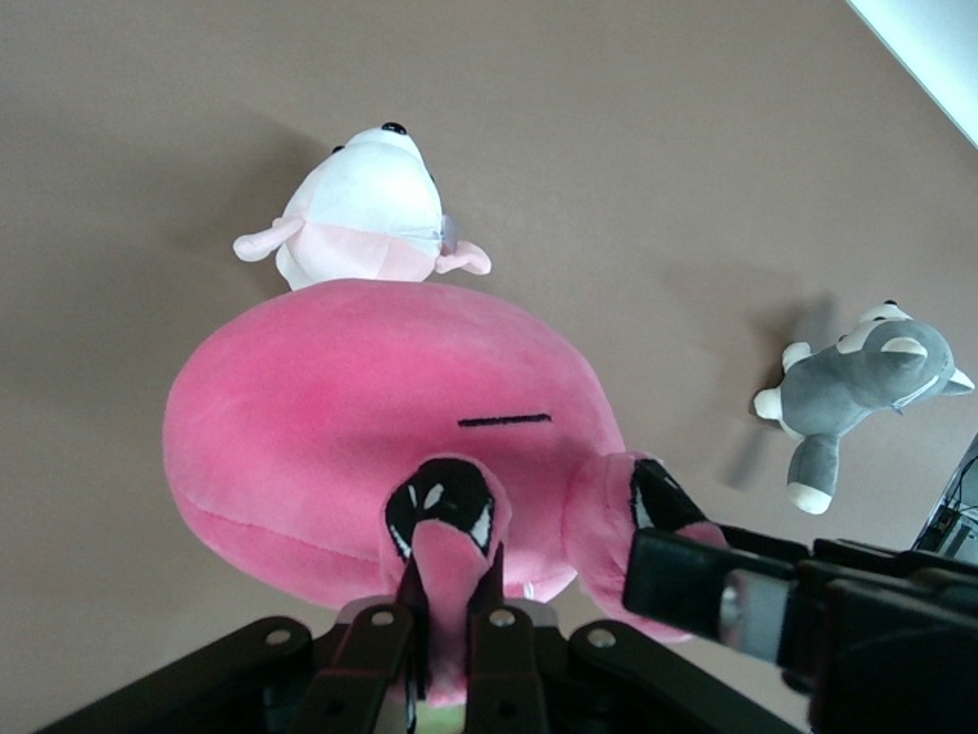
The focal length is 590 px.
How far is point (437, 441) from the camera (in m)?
0.19
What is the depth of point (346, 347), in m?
0.19
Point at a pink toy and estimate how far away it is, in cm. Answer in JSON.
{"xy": [361, 427], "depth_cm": 18.6}
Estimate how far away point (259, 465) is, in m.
0.18
